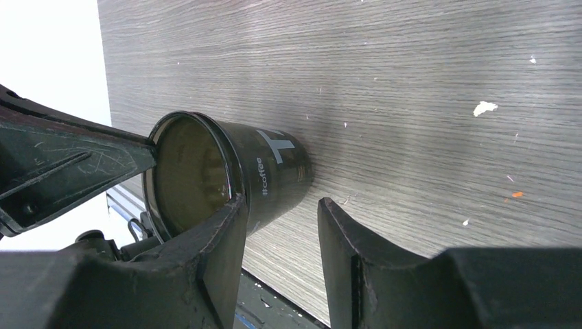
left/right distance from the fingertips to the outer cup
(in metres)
Left 0.031 metres
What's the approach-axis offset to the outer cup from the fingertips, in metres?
0.023 metres
